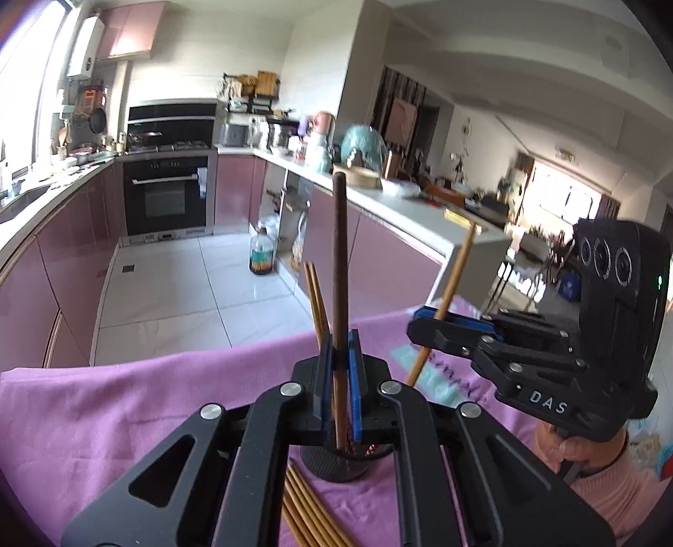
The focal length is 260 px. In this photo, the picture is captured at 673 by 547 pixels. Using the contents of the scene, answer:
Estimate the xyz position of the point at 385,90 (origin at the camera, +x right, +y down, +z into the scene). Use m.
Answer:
(0.661, -2.531, 2.932)

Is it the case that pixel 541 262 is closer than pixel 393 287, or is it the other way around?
pixel 393 287

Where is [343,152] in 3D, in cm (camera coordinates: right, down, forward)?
(3.7, -78.2, 157.4)

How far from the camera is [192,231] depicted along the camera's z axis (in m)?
2.023

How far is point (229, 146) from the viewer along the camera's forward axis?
1898 millimetres

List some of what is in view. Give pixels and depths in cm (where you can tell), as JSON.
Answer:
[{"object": "dark brown chopstick", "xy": [339, 253]}, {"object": "black holder", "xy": [337, 465], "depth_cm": 18.6}, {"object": "lighter bamboo chopstick", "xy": [457, 269]}, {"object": "purple cloth", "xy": [126, 404]}]

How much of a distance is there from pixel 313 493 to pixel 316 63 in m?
2.388

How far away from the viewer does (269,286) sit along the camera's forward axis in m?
1.715

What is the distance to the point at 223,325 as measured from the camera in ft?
4.347

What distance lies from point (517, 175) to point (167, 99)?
20.880 feet

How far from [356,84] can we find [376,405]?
1914 mm

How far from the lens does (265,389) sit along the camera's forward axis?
0.980ft

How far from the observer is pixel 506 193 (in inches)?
187.81

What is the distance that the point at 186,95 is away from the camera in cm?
171.6

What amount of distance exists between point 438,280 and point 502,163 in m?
5.889

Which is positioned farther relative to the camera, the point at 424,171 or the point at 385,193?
the point at 424,171

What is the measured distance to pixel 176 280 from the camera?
1.529m

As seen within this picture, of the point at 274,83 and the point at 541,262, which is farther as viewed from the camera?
the point at 541,262
